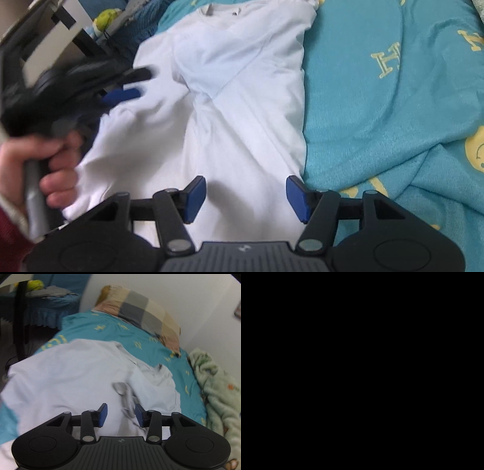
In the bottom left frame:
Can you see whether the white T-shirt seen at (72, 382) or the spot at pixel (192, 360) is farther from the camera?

The farther one is the spot at pixel (192, 360).

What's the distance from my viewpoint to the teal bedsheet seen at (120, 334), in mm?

It's about 457 mm away.

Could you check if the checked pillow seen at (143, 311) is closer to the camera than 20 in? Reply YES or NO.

NO

